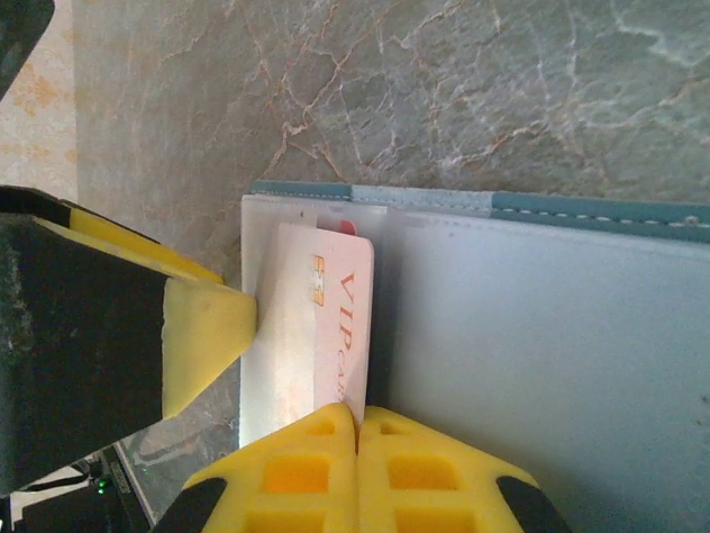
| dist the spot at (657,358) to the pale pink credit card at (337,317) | 6cm |
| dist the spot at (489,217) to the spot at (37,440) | 10cm |
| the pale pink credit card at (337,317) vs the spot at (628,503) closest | the spot at (628,503) |
